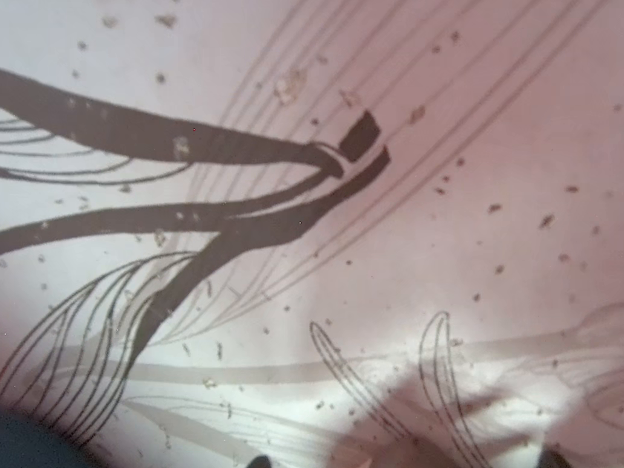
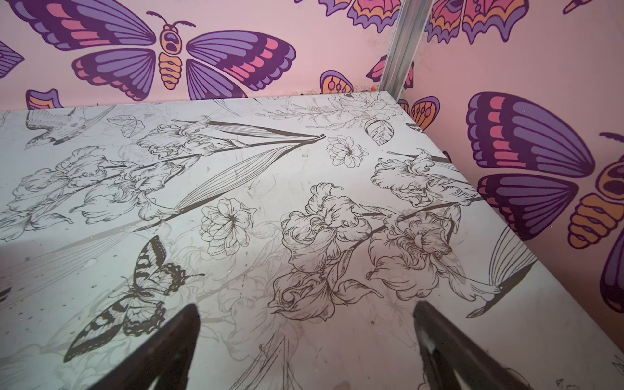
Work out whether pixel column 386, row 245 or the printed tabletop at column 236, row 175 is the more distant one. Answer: The printed tabletop at column 236, row 175, it's more distant.
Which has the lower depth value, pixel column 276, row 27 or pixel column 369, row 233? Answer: That's pixel column 369, row 233.
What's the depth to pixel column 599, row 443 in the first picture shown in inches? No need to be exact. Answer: Maybe 3 in.
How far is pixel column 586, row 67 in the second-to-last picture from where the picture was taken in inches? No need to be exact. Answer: 2 in, roughly.
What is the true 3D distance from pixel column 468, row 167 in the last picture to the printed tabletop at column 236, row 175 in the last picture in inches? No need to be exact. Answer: Around 13 in.
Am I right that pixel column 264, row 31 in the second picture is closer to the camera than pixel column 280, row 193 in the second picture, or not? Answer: No
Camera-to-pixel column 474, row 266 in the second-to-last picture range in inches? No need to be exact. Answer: About 3 in from the camera.
